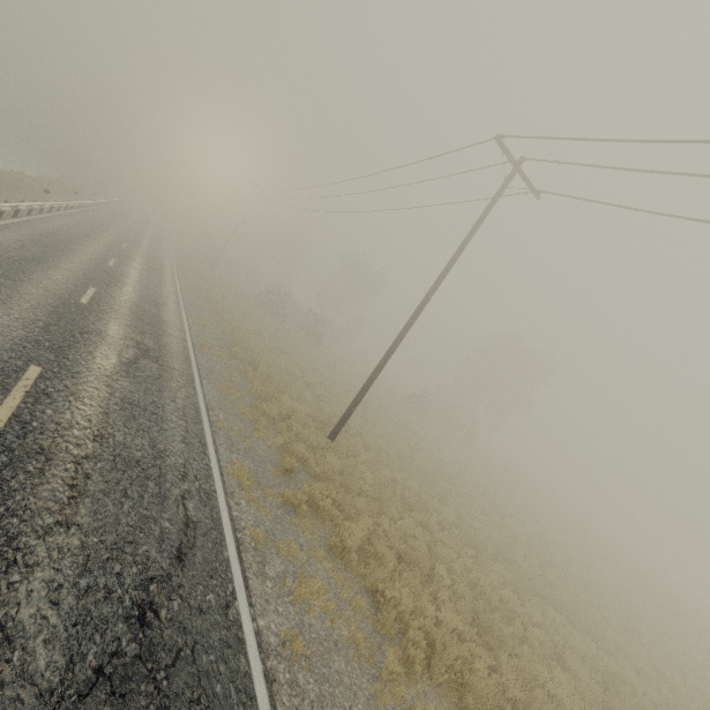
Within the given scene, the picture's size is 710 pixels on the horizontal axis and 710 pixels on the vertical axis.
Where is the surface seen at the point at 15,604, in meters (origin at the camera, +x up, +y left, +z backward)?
(-2.44, 3.32, -3.65)

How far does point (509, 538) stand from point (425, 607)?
409 inches

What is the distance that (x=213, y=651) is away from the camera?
4.47 metres

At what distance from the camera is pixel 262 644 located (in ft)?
16.7

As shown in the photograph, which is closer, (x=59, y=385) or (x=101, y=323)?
(x=59, y=385)

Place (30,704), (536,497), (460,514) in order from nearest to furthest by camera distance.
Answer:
(30,704), (460,514), (536,497)

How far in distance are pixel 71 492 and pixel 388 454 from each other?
14.2 metres

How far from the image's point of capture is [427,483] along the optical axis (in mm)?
17358

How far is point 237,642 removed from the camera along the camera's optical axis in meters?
4.78

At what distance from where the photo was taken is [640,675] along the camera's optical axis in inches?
466

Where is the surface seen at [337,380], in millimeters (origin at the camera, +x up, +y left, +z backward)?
(-1932, 1302, -27937)

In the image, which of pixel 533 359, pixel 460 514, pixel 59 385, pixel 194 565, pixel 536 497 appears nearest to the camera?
pixel 194 565

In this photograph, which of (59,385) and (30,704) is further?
(59,385)

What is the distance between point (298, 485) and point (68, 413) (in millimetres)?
5435

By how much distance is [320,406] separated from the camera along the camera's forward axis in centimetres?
1782

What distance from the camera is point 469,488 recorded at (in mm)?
21172

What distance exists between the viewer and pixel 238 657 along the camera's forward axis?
4.61m

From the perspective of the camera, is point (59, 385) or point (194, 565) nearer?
point (194, 565)

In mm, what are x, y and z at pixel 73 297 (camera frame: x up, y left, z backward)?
(1783, 8725, -11438)

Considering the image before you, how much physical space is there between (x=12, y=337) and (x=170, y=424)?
3.54m

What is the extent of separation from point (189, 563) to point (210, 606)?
0.69 meters
